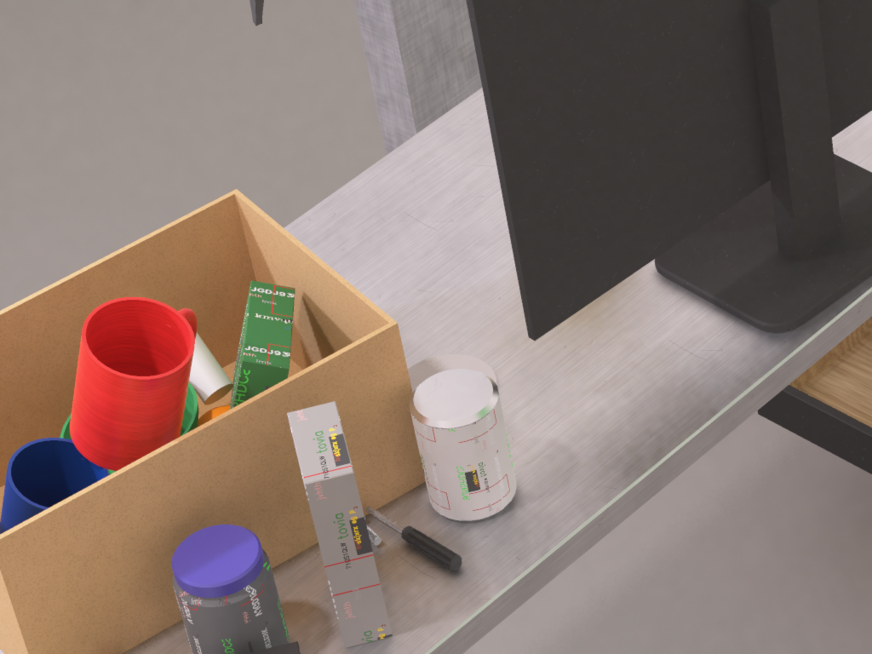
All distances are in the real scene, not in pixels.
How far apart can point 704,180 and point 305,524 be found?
0.457 metres

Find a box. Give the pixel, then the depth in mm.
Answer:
[340,524], 2533 mm

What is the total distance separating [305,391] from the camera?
263.0 centimetres

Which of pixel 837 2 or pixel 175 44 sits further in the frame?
pixel 175 44

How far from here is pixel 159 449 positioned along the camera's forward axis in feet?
8.451

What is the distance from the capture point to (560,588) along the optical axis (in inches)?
150.47

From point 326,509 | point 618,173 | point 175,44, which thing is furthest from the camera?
point 175,44

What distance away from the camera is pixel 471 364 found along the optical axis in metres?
2.860

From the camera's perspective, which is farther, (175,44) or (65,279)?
(175,44)

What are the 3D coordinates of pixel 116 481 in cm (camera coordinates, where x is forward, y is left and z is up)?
(256.1, 25.1, -12.1)

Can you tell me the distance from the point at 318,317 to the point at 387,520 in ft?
0.650

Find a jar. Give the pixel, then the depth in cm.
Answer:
(227, 592), 254.1 cm

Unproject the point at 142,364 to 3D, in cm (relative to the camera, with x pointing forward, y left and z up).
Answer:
(266.4, 24.0, -3.0)

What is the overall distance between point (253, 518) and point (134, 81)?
2.234 meters

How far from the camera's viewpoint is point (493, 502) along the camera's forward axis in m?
2.695

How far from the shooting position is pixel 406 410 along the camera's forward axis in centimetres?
270.4

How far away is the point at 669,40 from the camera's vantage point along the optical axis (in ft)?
8.850

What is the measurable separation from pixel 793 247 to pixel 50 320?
65.6 centimetres

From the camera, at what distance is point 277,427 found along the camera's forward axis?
2.631 m
